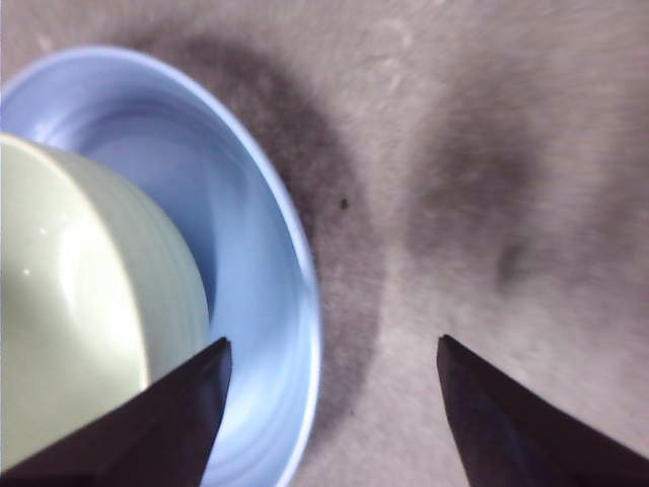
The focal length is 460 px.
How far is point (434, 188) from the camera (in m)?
0.15
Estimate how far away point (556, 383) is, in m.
0.14
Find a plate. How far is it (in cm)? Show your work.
Pixel: (254, 232)
Edge pixels: (80, 49), (305, 447)
Size in the image = sqrt((305 - 80)^2 + (447 - 49)^2) = 457 px
Physical size ≈ 16.6 cm
Distance = focal length * physical size / size in the image = 460 * 16.6 / 457 = 16.7 cm
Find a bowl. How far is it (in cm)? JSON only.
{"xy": [81, 304], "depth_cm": 21.2}
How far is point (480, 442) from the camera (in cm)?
9.4
